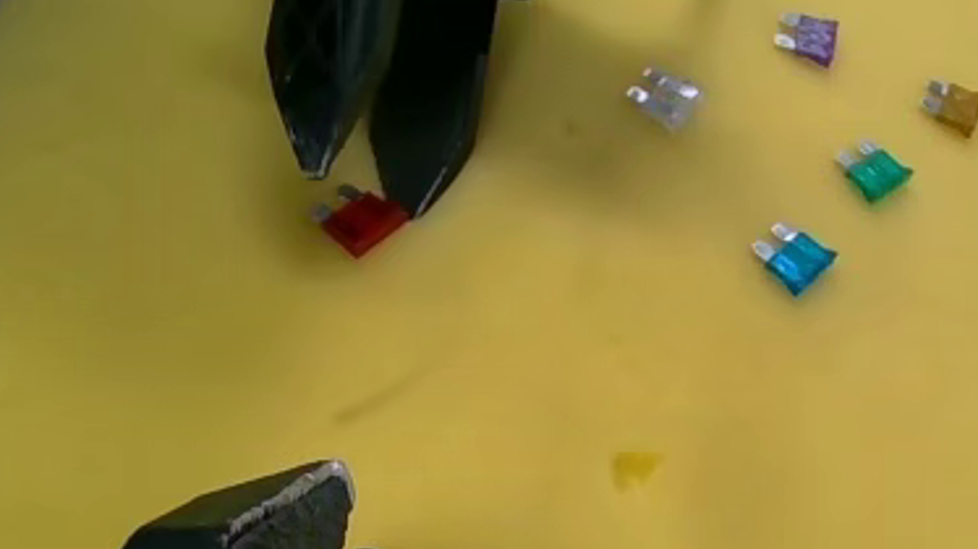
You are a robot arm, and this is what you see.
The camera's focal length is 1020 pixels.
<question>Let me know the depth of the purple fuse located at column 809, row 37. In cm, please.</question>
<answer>~31.8 cm</answer>
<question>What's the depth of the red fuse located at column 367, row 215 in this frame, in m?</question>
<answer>~0.248 m</answer>
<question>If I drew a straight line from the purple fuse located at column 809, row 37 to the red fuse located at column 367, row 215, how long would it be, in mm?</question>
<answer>~157 mm</answer>
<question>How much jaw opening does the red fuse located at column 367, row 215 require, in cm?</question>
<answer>~1.6 cm</answer>
